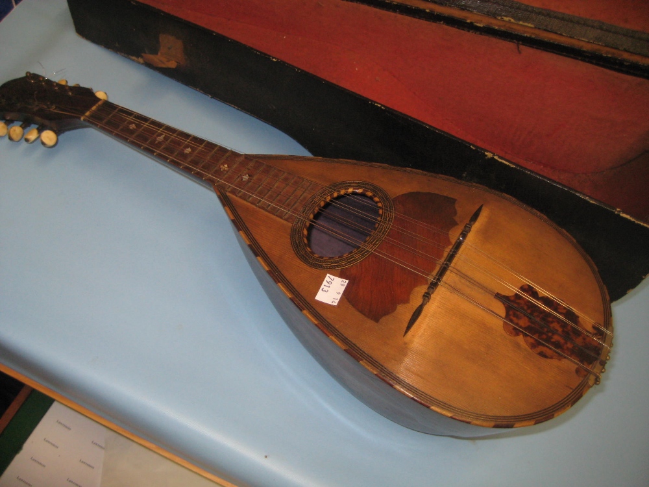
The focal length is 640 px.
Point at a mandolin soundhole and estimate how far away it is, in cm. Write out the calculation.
Position in the image: (341, 225)
Edges: (296, 254), (388, 197)
Size in pixels = sqrt((388 - 296)^2 + (254 - 197)^2) = 108 px
Physical size ≈ 8.3 cm
Distance from the camera = focal length * physical size / size in pixels = 640 * 8.3 / 108 = 49.2 cm
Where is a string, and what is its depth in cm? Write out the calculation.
Position in the image: (260, 199)
Edges: (97, 124), (591, 354)
Size in pixels = sqrt((591 - 97)^2 + (354 - 124)^2) = 545 px
Physical size ≈ 42.3 cm
Distance from the camera = focal length * physical size / size in pixels = 640 * 42.3 / 545 = 49.7 cm
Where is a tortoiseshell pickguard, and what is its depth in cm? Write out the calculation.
Position in the image: (550, 328)
Edges: (496, 293), (598, 357)
Size in pixels = sqrt((598 - 496)^2 + (357 - 293)^2) = 120 px
Physical size ≈ 7.8 cm
Distance from the camera = focal length * physical size / size in pixels = 640 * 7.8 / 120 = 41.6 cm
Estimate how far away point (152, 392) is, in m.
0.479
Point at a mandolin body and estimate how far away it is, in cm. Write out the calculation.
Position in the image: (451, 328)
Edges: (217, 191), (600, 370)
Size in pixels = sqrt((600 - 217)^2 + (370 - 191)^2) = 423 px
Physical size ≈ 28.3 cm
Distance from the camera = focal length * physical size / size in pixels = 640 * 28.3 / 423 = 42.8 cm
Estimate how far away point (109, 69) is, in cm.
66.1
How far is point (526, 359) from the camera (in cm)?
40.7
